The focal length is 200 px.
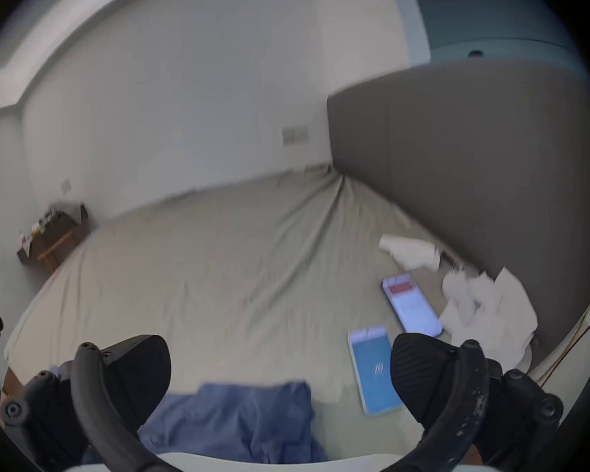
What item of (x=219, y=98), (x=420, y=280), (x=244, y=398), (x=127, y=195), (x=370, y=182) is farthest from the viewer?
(x=127, y=195)

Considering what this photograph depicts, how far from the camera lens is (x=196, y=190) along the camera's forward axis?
1328mm

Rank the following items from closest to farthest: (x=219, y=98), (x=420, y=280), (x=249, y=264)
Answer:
(x=420, y=280) → (x=249, y=264) → (x=219, y=98)

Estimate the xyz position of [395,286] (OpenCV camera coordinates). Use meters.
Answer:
(0.220, 0.108, 0.391)

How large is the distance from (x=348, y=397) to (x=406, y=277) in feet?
0.94

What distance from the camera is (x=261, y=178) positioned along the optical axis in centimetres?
131.9

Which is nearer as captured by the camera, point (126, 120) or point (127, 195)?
point (126, 120)

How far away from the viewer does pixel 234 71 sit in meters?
0.98

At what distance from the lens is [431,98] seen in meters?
0.36

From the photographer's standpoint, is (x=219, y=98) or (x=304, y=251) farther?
(x=219, y=98)

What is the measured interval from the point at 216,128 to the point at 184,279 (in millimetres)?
1095

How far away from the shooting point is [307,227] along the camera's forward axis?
0.66 m

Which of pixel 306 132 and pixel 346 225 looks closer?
pixel 346 225

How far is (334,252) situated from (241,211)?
496mm

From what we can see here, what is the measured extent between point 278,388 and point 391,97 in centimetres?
82.4

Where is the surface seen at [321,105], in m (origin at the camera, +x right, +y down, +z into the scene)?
(0.192, -0.892, 1.173)

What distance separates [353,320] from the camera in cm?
34.4

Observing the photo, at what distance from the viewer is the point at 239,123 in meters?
1.16

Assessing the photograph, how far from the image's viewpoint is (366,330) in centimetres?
31.9

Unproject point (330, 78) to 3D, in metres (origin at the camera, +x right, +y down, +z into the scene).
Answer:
(0.254, -1.063, 1.064)

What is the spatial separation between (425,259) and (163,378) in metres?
0.54

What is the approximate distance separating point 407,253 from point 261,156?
1151 millimetres

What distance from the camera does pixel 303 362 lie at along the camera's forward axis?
285 millimetres
